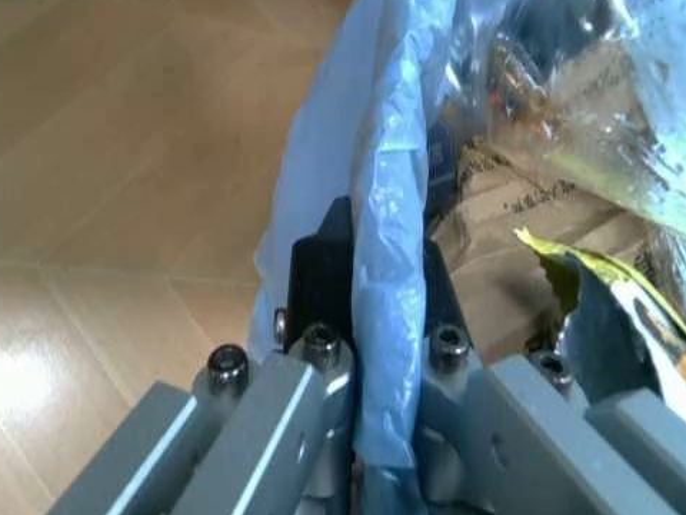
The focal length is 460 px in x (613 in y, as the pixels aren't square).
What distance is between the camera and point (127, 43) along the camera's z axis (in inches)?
32.81

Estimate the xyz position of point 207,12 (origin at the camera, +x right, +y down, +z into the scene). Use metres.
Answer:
(-0.273, -0.371, 0.905)

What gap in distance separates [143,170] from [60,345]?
0.26 m

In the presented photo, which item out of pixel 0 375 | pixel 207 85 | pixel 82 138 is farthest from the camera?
pixel 207 85

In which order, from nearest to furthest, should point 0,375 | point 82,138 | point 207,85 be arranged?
point 0,375 < point 82,138 < point 207,85

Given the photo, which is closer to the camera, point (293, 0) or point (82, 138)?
point (82, 138)

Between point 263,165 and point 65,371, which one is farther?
point 263,165

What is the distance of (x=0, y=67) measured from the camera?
0.75 metres

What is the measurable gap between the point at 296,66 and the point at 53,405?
0.64 meters

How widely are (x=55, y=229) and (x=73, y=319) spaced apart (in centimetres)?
11.7

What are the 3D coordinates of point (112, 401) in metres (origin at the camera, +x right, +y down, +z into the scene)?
(-0.369, 0.172, 0.731)

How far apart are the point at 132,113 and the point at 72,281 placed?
246 millimetres

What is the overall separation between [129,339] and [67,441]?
141 mm

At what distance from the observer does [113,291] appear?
0.76m

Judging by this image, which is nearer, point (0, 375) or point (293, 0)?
point (0, 375)

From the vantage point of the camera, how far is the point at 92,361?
0.73 m

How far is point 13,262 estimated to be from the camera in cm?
71.0

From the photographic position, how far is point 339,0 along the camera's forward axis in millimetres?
1026

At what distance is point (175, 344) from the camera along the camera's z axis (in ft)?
2.56

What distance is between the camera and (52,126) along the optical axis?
762mm

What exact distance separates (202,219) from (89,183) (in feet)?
0.64

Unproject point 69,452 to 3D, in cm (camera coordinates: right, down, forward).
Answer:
(-41.9, 22.4, 69.7)

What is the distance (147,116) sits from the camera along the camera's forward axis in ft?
2.71
